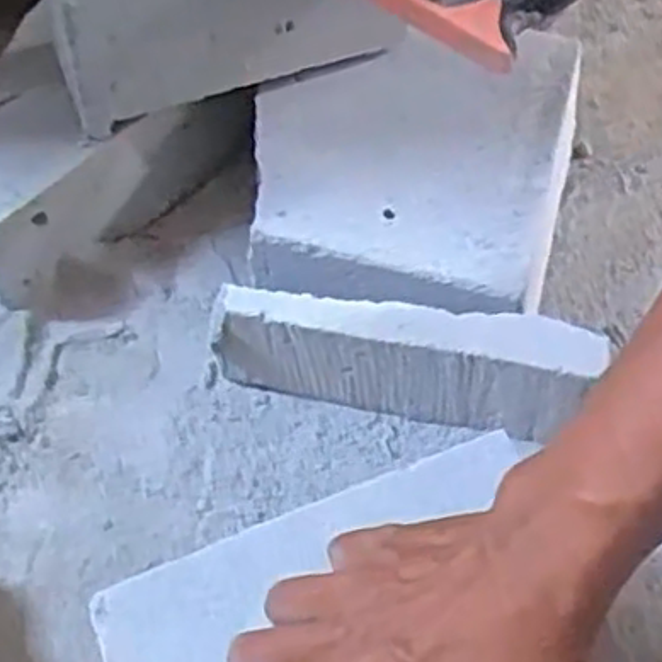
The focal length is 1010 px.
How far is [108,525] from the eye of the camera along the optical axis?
0.529 m

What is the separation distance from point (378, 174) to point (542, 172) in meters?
0.090

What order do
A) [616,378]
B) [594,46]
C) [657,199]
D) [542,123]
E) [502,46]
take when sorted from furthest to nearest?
[594,46]
[657,199]
[542,123]
[502,46]
[616,378]

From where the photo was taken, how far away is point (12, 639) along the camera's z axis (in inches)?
19.68

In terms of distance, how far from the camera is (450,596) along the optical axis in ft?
1.158

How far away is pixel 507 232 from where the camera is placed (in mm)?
534

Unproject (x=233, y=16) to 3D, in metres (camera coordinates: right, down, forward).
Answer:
(-0.052, -0.171, 0.539)

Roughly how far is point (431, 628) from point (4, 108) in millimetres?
397

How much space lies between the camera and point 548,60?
0.607 m

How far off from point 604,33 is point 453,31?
0.299 meters

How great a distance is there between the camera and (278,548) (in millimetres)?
446

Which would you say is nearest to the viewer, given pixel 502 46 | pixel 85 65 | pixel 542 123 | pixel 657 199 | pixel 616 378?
pixel 616 378

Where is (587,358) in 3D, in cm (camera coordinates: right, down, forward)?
(12.5, 1.3, 49.4)

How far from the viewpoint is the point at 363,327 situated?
0.501 metres

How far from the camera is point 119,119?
559 mm

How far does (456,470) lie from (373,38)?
0.899 ft

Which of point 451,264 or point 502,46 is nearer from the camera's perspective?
point 502,46

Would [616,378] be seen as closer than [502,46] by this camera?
Yes

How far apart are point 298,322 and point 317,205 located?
0.253ft

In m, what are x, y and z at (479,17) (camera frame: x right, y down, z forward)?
(0.070, -0.149, 0.473)

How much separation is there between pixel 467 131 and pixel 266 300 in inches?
6.54

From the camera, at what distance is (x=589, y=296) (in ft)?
2.007

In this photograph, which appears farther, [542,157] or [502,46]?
[542,157]
